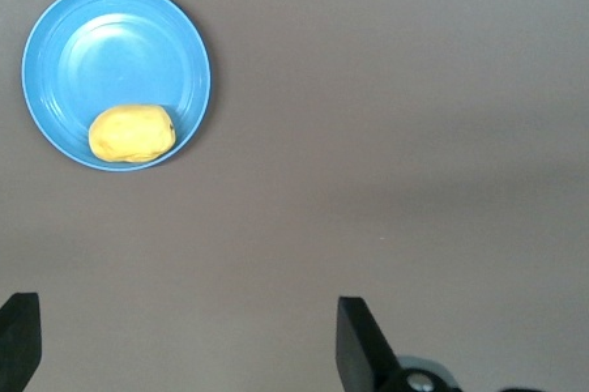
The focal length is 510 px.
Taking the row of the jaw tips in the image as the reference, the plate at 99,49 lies above it.
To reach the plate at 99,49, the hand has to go left.
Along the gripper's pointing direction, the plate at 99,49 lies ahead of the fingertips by 40.1 centimetres.
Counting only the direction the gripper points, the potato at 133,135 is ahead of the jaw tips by 35.9 centimetres.
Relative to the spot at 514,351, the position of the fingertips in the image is higher.
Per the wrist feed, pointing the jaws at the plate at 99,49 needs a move up.
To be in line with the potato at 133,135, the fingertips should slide 8.1 centimetres left.
